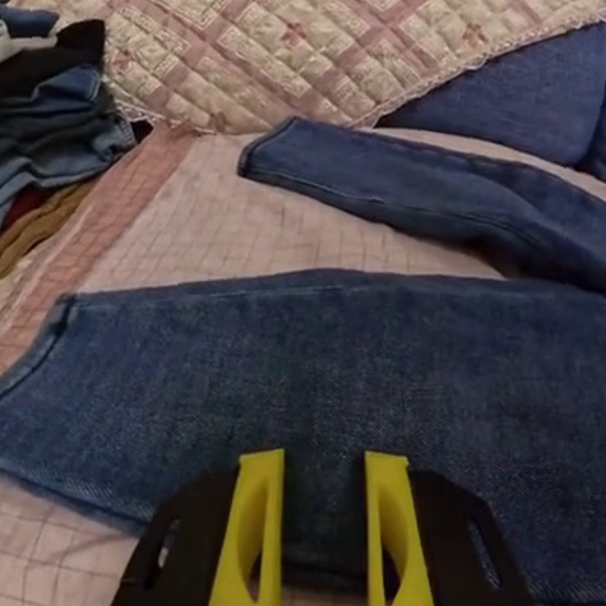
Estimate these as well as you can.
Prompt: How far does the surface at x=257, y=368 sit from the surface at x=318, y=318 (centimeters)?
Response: Approximately 5.3 centimeters.

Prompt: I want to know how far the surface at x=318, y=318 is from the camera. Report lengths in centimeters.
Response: Somewhere near 26.6 centimeters.

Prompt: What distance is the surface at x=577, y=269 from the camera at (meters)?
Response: Roughly 0.310 meters from the viewpoint.

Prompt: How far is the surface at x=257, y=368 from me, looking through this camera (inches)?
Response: 9.3 inches, roughly.

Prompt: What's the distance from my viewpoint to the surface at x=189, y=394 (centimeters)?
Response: It's roughly 22.4 centimeters from the lens.

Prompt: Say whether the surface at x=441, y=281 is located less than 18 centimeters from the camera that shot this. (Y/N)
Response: N.

